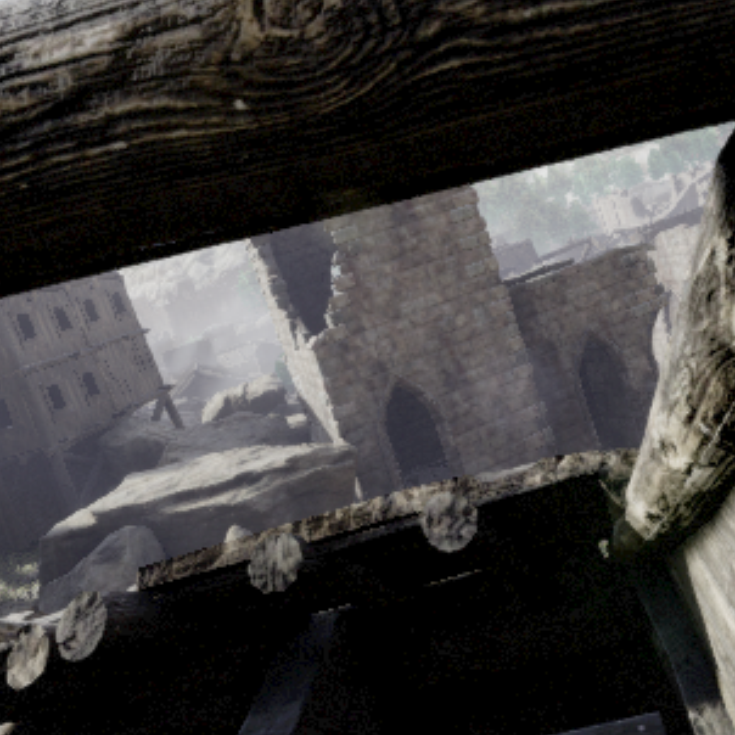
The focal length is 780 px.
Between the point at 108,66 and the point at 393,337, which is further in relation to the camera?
the point at 393,337

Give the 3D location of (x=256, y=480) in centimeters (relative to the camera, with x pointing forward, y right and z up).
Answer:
(2022, -273, -274)

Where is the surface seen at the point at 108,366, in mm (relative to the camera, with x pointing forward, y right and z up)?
(32690, -10474, 217)

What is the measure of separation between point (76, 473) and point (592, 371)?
20582 mm

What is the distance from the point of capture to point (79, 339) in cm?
3147

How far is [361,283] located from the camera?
21.7 metres

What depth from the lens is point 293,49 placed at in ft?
3.19

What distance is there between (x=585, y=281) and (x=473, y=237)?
467cm

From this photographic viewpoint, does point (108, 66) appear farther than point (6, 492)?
No

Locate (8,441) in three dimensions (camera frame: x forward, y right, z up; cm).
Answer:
(2795, -1220, -238)

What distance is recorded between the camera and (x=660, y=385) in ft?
7.00

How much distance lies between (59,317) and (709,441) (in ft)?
105

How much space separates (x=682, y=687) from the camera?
367 centimetres

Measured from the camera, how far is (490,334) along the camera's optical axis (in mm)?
22721

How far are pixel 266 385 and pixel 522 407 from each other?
18.9m

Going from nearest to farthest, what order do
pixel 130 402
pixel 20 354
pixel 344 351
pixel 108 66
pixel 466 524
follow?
pixel 108 66 < pixel 466 524 < pixel 344 351 < pixel 20 354 < pixel 130 402

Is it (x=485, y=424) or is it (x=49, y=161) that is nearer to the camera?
(x=49, y=161)

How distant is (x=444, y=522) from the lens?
3877 mm

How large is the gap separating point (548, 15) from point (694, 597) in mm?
3376

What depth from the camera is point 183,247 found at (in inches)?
49.6

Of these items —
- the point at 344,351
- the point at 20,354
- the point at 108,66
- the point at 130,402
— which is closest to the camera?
the point at 108,66

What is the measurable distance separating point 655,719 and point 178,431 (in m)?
28.1

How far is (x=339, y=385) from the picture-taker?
71.2 ft
